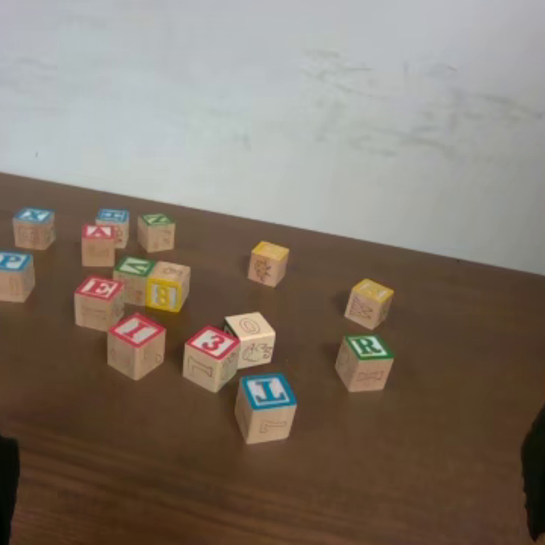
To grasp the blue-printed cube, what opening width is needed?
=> Around 0.040 metres.
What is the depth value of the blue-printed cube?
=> Around 0.302 metres.
